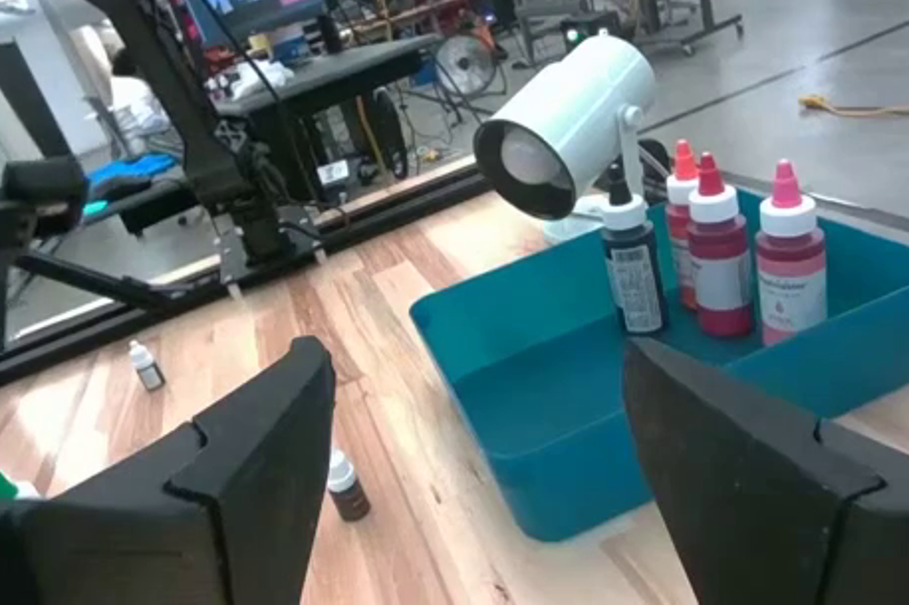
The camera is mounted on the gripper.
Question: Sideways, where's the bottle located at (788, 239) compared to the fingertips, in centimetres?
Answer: Right 19.2cm.

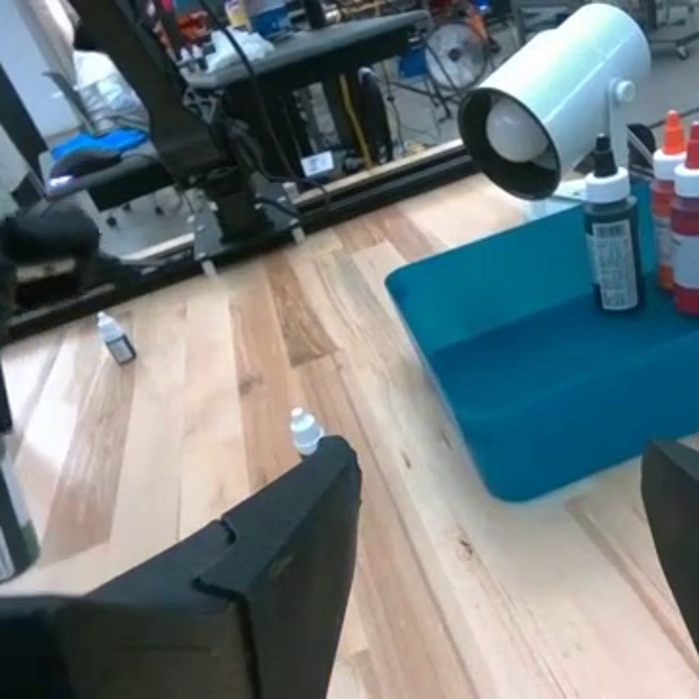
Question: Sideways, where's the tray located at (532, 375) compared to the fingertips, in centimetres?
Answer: Right 4.8cm.

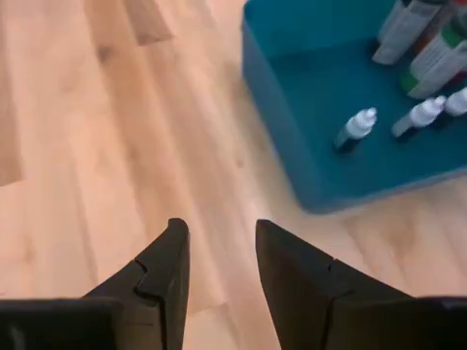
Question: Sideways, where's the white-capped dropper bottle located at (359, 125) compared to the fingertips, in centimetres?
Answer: Right 12.0cm.

